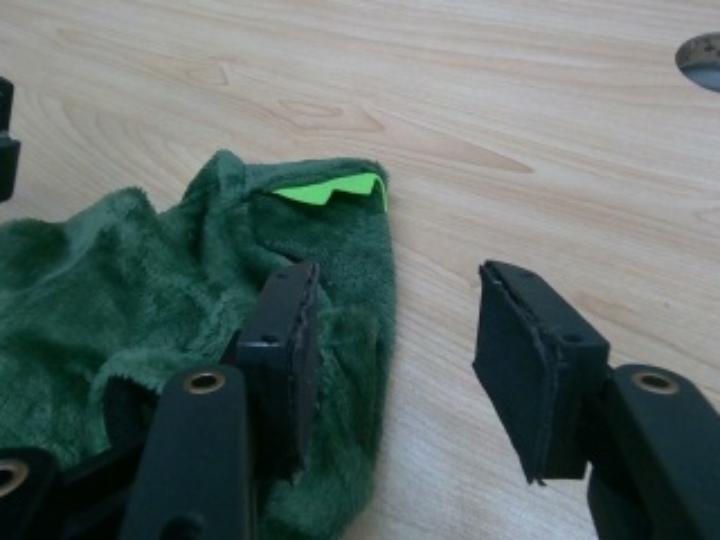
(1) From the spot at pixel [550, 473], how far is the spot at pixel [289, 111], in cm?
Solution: Somewhere around 22 cm.
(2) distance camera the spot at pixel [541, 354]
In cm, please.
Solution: That's 8 cm.
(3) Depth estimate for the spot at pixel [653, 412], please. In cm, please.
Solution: 6 cm or so.
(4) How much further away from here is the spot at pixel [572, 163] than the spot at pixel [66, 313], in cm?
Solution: Close to 4 cm.
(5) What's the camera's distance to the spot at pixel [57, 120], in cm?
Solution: It's about 27 cm away.
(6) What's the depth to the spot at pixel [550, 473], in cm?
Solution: I'd say 8 cm.
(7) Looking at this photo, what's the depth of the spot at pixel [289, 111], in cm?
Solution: Estimated at 25 cm.
